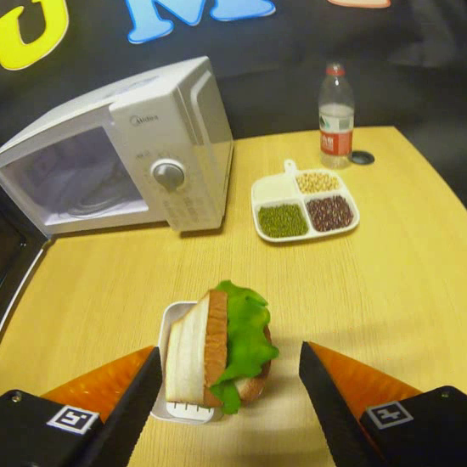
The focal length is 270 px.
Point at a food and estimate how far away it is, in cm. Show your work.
Location: (282, 223)
Opposite edges: (259, 224), (303, 218)
Apparent size = √((303 − 259)² + (224 − 218)²) = 44 px
Real size ≈ 6.5 cm
Distance from the camera = focal length × real size ÷ apparent size = 270 × 6.5 ÷ 44 = 39.9 cm
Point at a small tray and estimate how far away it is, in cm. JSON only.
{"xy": [275, 189], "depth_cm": 43.6}
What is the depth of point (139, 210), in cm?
43.5
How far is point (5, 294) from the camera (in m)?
0.401
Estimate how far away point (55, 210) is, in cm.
51.3
